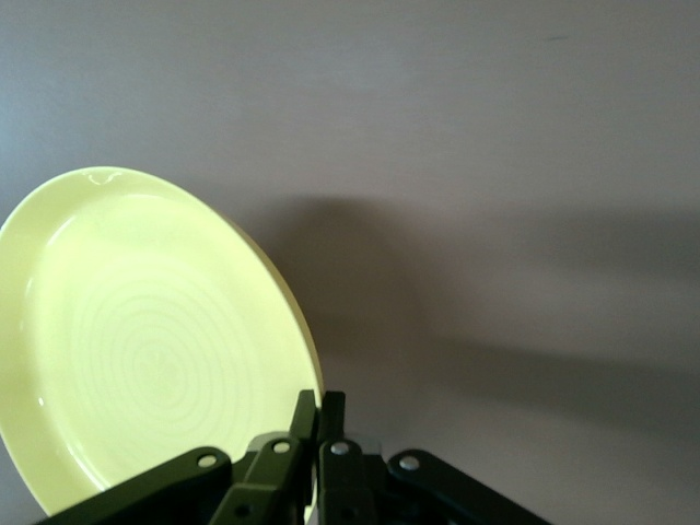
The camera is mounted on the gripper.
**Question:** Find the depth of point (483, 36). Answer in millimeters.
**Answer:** 206 mm.

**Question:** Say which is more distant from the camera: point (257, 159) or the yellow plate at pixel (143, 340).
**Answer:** Point (257, 159).

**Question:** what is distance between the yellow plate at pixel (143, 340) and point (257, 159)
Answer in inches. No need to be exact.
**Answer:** 5 in.

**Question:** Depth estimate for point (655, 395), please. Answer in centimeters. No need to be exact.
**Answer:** 22 cm.

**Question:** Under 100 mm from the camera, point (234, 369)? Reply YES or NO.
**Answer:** NO.

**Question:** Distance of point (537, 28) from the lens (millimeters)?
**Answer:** 197 mm.

